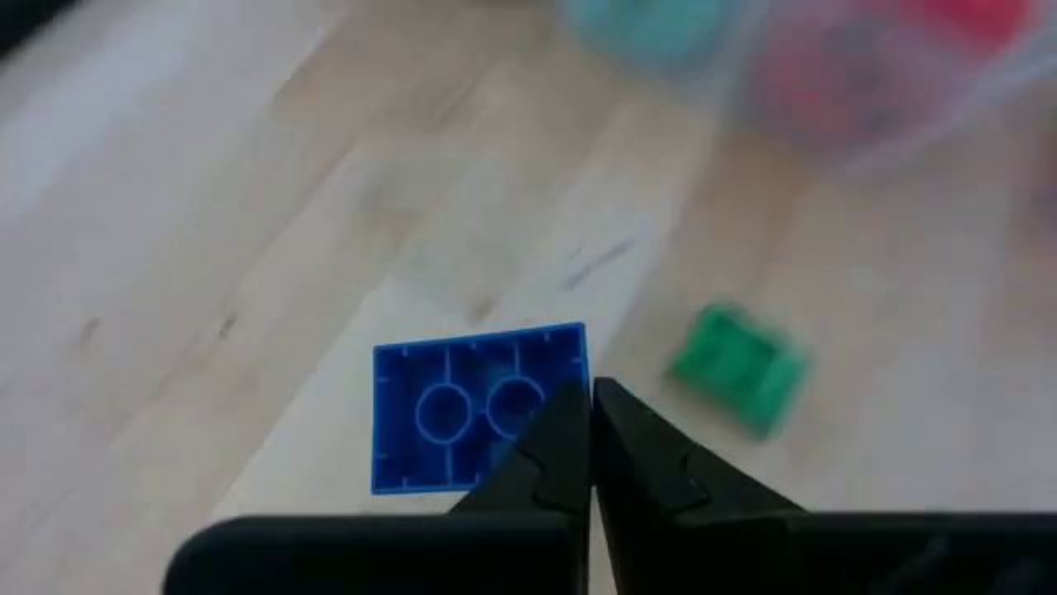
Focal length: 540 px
Does the green brick at x=744, y=364 surpass 82 millimetres in width? Reply YES or NO. Answer: NO
the depth at the green brick at x=744, y=364 in millimeters? No need to be exact. Digits only. Answer: 199
